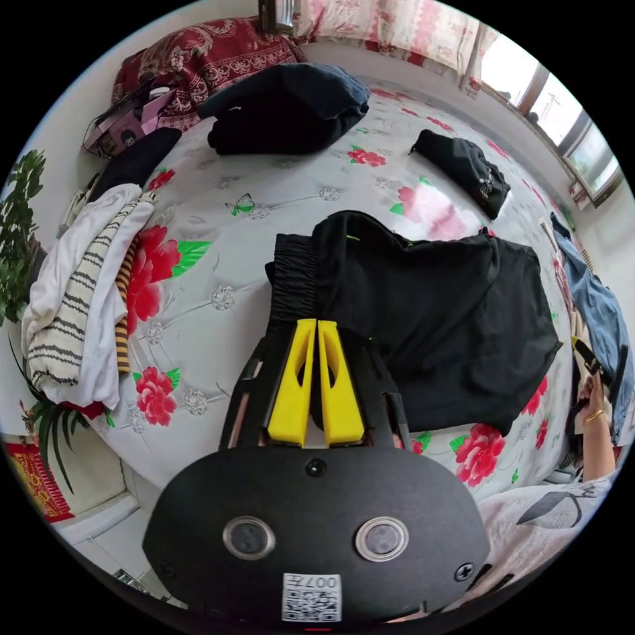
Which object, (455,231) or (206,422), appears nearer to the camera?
(206,422)

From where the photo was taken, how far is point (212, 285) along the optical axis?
0.804 ft

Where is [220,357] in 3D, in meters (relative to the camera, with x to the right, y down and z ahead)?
(-0.127, 0.051, 0.224)

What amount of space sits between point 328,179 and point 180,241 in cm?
29.6

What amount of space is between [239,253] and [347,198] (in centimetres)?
21.2

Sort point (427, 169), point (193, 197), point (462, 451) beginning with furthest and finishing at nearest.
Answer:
1. point (427, 169)
2. point (193, 197)
3. point (462, 451)

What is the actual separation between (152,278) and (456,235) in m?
0.57

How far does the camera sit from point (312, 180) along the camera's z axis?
12.05 inches

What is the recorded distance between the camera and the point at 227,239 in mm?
264

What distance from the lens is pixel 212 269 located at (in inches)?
9.89

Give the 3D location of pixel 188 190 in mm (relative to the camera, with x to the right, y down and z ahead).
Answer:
(-278, -275, 294)

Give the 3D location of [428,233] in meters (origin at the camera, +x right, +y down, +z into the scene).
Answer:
(0.204, -0.155, 0.290)

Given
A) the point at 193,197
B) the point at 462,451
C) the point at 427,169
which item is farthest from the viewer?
the point at 427,169

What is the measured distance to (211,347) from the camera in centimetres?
22.6

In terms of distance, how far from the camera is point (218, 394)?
0.21m

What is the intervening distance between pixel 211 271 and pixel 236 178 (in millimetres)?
223

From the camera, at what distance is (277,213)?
28.0 cm

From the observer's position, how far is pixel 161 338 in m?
0.22

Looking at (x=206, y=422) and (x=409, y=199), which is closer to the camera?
(x=206, y=422)

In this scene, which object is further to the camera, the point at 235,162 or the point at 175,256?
the point at 235,162

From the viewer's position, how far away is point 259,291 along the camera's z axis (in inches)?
9.70

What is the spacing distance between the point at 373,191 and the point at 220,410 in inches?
17.41

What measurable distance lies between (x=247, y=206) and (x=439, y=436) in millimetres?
486
